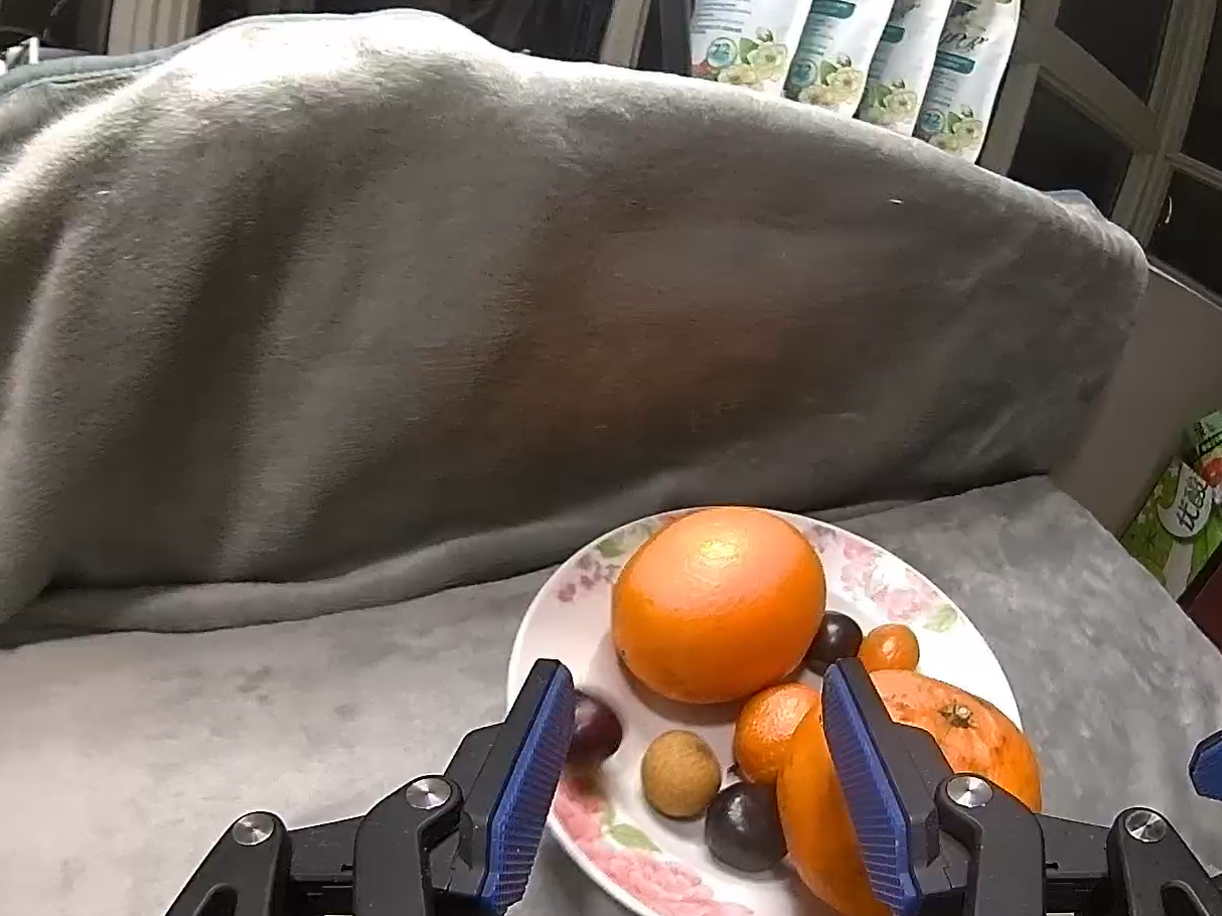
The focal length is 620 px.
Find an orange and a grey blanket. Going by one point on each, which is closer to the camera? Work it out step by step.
Orange: pixel (719, 601), depth ≈ 18.1 cm
Grey blanket: pixel (277, 315), depth ≈ 15.4 cm
Depths: 15.4 < 18.1
Answer: grey blanket
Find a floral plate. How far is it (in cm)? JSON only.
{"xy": [657, 869], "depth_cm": 14.7}
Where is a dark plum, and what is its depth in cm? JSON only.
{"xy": [741, 819], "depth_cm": 16.1}
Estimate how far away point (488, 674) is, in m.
0.206
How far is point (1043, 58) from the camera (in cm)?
94.1
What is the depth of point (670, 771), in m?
0.171
